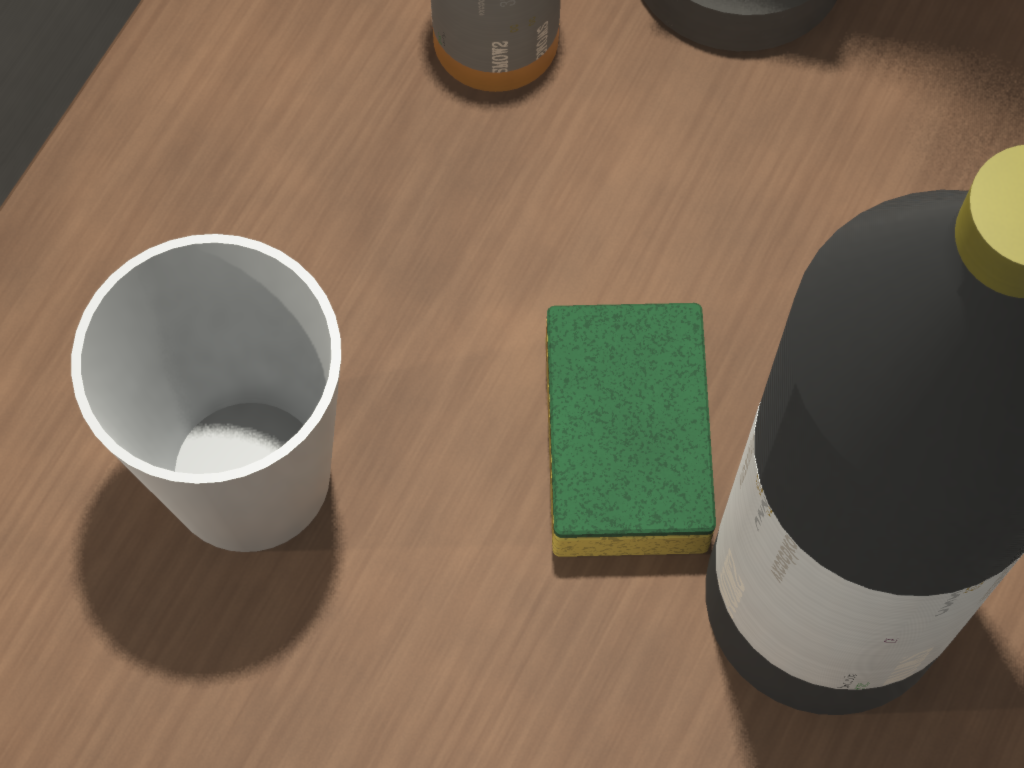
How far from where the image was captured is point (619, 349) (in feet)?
2.397

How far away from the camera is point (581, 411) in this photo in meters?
0.722

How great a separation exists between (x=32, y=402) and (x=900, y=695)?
13.17 inches

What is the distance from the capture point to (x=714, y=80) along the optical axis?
0.806 metres

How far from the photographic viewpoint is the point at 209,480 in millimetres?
622

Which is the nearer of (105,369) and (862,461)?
(862,461)

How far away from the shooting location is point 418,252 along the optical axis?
77.7 centimetres

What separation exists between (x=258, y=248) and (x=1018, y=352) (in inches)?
10.83

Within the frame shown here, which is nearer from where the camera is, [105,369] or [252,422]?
[105,369]

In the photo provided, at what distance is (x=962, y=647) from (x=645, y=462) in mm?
131

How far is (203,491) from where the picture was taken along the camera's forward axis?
2.077 feet

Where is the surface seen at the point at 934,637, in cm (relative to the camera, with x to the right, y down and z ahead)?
(13.0, 7.8, 62.3)

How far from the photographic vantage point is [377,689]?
71.5 cm

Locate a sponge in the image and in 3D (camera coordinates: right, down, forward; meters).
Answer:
[629,430], at (0.042, 0.017, 0.719)

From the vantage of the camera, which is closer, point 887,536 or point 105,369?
point 887,536

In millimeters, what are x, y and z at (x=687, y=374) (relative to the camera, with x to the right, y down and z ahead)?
(63, -3, 727)

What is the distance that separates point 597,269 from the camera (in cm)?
77.5

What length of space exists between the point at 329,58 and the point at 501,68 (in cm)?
7.3
